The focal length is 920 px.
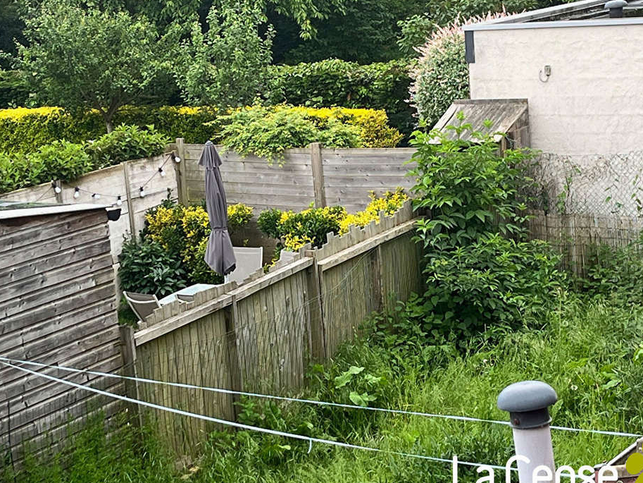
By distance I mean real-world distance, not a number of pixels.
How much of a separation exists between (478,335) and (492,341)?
13cm

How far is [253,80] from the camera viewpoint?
16076mm

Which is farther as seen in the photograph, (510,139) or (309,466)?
(510,139)

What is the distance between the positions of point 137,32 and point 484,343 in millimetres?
12928

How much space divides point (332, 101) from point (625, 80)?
8.85m

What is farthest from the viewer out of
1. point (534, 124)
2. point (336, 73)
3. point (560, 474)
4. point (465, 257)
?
point (336, 73)

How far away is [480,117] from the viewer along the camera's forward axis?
9.84 meters

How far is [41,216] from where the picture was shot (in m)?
5.66

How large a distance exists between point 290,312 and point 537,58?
14.8 ft

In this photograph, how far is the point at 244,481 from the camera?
5946 millimetres

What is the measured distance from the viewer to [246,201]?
43.3ft

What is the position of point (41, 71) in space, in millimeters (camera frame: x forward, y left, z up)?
(17828, 5454, 3311)

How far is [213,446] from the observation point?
6381mm

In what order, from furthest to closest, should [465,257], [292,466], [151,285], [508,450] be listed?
[151,285] → [465,257] → [292,466] → [508,450]

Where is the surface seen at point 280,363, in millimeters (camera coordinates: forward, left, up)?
(7058, 314, -937)

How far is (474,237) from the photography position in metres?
8.41

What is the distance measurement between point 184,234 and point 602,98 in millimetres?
5797

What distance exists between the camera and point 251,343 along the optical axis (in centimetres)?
675

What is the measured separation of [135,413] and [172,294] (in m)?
5.44

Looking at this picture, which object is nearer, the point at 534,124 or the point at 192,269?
the point at 534,124

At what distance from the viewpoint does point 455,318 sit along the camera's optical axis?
319 inches

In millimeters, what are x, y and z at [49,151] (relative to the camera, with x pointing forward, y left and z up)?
(11961, 3554, 1169)

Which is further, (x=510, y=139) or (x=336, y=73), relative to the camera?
(x=336, y=73)
